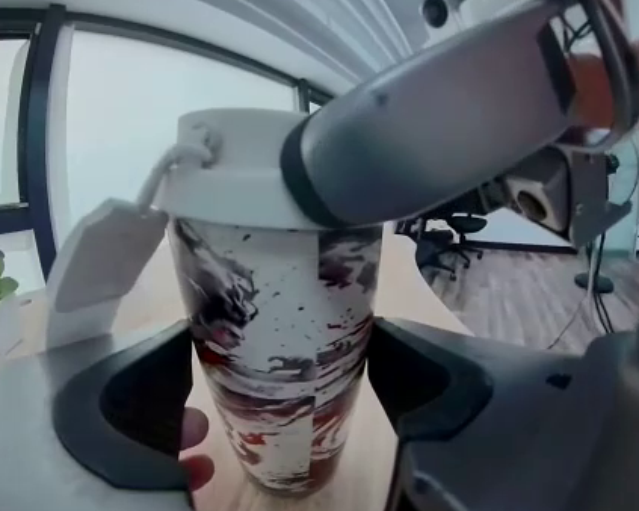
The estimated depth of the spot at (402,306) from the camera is 336 mm.
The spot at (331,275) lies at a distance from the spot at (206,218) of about 40 mm.
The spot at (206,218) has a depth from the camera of 56 mm.
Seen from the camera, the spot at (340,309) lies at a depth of 78 mm.
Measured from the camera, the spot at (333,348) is 86 mm away.
